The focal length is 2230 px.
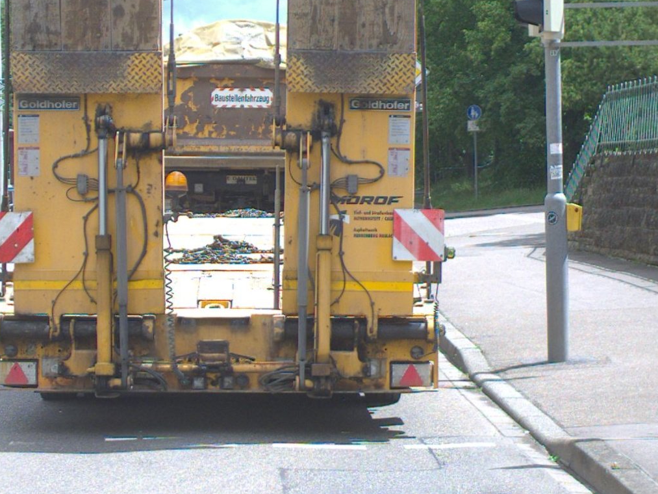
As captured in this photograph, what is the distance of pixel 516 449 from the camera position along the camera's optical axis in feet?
40.0

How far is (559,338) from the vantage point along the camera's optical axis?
715 inches

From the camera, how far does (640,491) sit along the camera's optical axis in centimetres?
982

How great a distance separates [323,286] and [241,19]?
1178cm

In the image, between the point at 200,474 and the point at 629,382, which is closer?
the point at 200,474

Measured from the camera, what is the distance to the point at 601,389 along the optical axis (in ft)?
48.2

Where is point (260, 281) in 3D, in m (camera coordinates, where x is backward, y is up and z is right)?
(-13.13, -0.20, -0.41)

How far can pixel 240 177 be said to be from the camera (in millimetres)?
23630

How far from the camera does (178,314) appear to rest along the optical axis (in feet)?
39.8

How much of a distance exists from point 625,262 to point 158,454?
58.7 ft

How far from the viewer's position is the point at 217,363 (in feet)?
40.2

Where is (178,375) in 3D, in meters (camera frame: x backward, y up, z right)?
(-12.12, -0.69, -0.82)

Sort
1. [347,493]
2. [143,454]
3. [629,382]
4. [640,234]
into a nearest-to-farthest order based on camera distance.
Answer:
1. [347,493]
2. [143,454]
3. [629,382]
4. [640,234]

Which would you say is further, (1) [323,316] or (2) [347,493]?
(1) [323,316]

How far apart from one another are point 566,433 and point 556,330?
630 cm

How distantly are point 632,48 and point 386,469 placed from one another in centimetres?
2527

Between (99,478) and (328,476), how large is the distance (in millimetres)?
1154

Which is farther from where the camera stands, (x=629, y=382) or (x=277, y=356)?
(x=629, y=382)

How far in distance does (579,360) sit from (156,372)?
191 inches

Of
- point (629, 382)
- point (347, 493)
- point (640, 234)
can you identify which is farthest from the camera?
point (640, 234)

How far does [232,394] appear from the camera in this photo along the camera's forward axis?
40.1ft

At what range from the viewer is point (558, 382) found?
15305 millimetres

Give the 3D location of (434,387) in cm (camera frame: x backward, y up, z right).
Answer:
(-1448, -90, 68)
